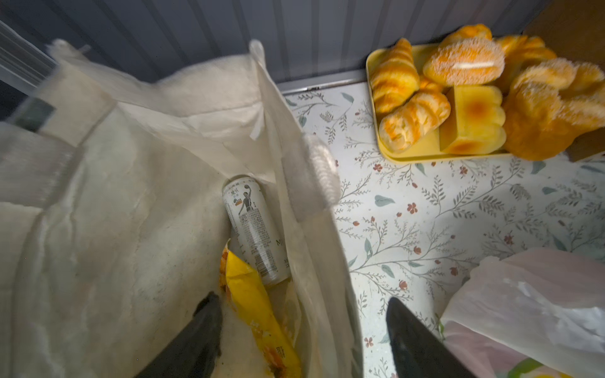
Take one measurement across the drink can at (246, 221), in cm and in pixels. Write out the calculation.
Actual size ≈ 14.7 cm
Edges: (230, 180), (272, 284)
Apparent size = sqrt((272 - 230)^2 + (284 - 180)^2) = 112 px
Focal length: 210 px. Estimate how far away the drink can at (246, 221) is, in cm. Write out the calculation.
Distance = focal length * actual size / apparent size = 210 * 14.7 / 112 = 27.6 cm
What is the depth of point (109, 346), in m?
0.16
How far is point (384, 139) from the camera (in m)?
0.34
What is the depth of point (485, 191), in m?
0.34
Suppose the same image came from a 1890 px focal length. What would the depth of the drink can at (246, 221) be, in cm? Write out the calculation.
Distance = focal length * actual size / apparent size = 1890 * 14.7 / 112 = 248.1 cm
